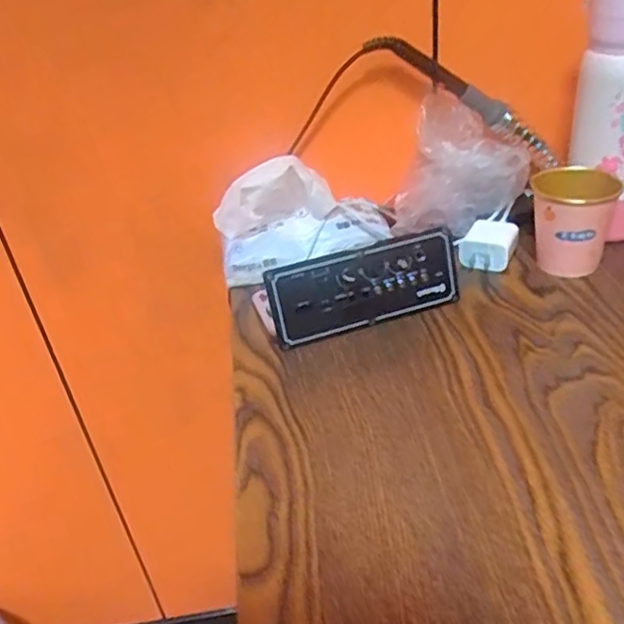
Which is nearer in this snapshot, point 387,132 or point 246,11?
point 246,11

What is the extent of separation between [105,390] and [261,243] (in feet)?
1.470

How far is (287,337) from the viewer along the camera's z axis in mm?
478

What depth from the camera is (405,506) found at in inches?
14.10

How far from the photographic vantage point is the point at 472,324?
47.9 cm

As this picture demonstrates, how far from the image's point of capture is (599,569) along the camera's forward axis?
0.319m

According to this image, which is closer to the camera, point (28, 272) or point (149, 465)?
point (28, 272)

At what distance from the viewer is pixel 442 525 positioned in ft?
1.138

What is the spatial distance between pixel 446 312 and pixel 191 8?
27.7cm

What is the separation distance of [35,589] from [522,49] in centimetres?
103.2

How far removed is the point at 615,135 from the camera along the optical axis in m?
0.492

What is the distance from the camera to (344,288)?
0.477 metres

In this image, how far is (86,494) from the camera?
1003 millimetres

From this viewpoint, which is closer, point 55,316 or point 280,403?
point 280,403

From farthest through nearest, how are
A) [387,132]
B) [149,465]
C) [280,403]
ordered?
1. [149,465]
2. [387,132]
3. [280,403]

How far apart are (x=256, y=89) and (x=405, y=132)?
0.153 meters

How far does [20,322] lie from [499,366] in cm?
62.4

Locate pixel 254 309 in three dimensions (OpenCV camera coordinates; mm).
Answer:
(-47, -2, 515)

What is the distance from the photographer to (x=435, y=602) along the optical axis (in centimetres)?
31.5

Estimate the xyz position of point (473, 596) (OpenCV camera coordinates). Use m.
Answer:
(0.080, 0.141, 0.316)

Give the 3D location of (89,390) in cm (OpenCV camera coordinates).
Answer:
(-31.4, 11.1, 89.7)

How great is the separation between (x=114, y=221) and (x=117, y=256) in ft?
0.218

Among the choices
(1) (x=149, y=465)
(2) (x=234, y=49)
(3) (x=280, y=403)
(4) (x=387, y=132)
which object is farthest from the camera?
(1) (x=149, y=465)
